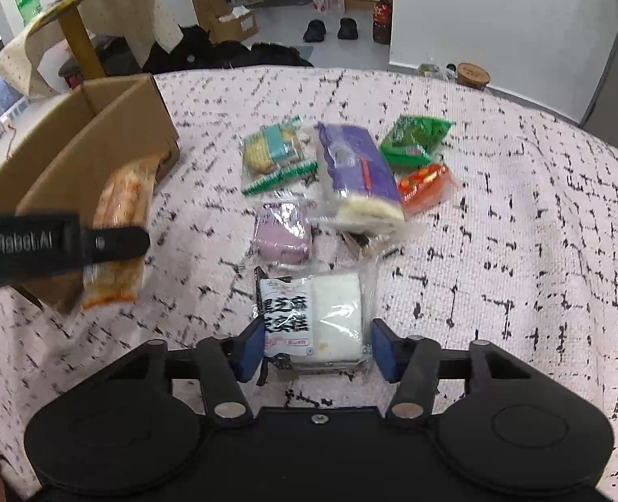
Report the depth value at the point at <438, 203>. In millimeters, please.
Around 203 millimeters.
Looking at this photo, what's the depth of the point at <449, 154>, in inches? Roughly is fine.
Around 9 inches.
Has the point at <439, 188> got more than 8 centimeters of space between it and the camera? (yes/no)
yes
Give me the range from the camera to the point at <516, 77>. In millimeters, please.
The point at <516, 77> sits about 864 millimeters away.
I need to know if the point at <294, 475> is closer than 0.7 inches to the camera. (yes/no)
no
